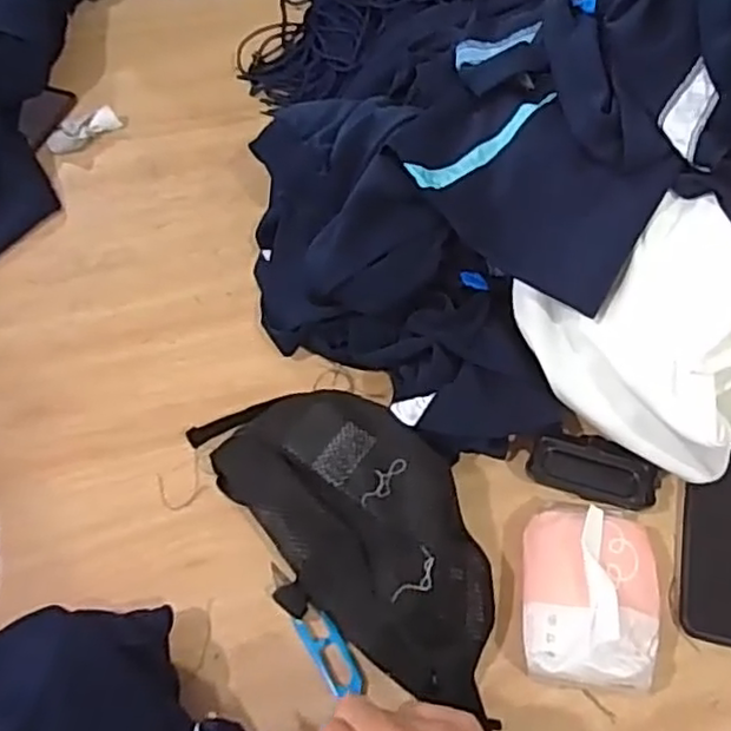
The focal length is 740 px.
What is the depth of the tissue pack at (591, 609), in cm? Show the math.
Edge pixels: (591, 506), (591, 688)
Physical size ≈ 14.1 cm
Apparent size = 688 - 506 = 182 px
Depth = focal length × physical size / apparent size = 740 × 14.1 / 182 = 57.3 cm
